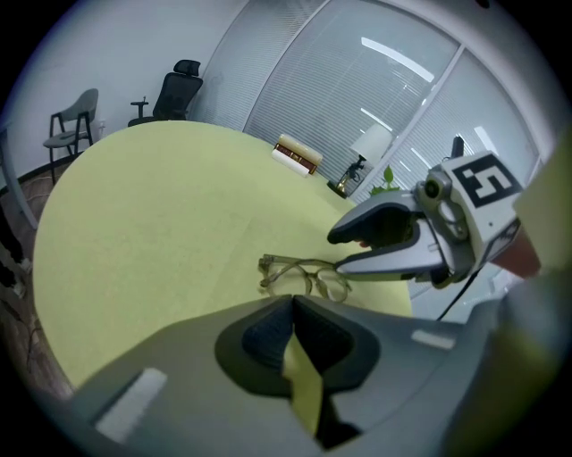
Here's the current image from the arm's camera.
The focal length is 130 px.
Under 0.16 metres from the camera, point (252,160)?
No.
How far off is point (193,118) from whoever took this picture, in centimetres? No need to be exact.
124 centimetres.
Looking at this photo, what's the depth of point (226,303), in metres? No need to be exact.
0.10 metres.
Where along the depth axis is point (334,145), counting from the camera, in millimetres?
794 millimetres.
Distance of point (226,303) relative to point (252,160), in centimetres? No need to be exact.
38 centimetres.
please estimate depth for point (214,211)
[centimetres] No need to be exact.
17 centimetres.
